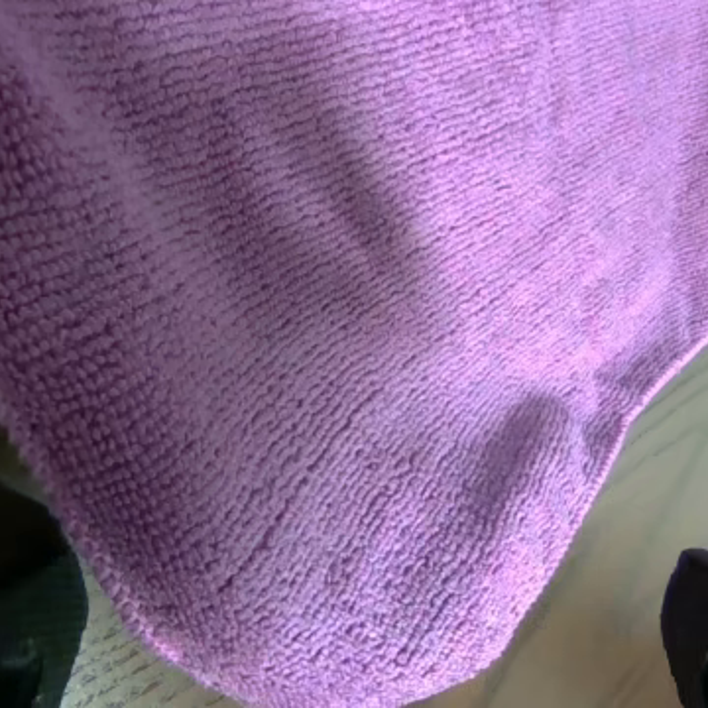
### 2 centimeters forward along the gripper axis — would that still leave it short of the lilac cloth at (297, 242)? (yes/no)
yes

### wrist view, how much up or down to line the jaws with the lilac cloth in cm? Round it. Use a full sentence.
In the eye-in-hand camera, the up/down gap between the gripper's aim and the lilac cloth is 4 centimeters up.

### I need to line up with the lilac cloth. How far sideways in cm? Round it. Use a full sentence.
The arm's lateral step to align the jaws with the lilac cloth is 1 centimeter left.

